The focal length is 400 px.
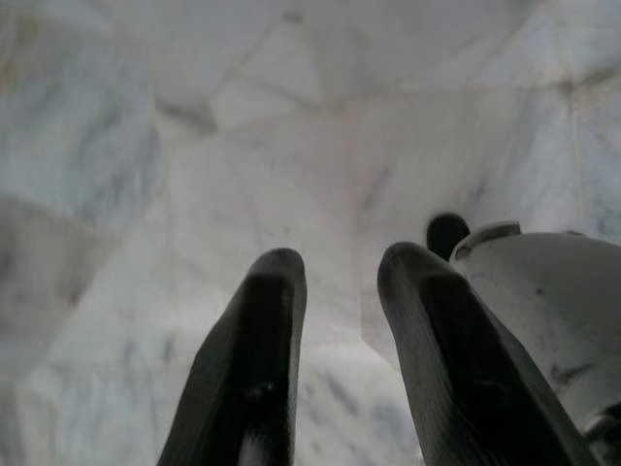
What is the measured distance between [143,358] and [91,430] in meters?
0.194

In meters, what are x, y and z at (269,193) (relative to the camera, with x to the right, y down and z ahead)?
(-0.078, -0.067, 0.681)

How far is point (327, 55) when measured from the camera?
2.202 feet

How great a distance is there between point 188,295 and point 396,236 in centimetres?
37.8

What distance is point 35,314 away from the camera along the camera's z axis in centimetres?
78.1

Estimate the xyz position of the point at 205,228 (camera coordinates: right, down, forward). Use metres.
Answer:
(-0.192, -0.007, 0.692)

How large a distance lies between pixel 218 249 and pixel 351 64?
1.287 feet

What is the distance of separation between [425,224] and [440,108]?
0.643ft

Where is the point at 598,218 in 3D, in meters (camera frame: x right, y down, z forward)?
(0.462, -0.023, 0.638)

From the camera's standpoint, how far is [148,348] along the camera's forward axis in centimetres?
71.7

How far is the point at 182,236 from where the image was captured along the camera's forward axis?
69.6 centimetres

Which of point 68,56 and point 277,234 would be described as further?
point 68,56

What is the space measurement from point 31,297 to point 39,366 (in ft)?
0.456

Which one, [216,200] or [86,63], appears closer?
[216,200]

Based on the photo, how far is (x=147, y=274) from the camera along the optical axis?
2.322ft

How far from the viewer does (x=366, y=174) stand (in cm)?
66.7

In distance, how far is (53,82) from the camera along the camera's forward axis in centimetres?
79.5

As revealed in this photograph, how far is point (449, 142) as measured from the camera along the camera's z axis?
2.150 feet

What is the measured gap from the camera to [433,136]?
0.657m

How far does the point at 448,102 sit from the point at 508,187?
173mm

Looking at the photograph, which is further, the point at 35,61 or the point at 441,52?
the point at 35,61
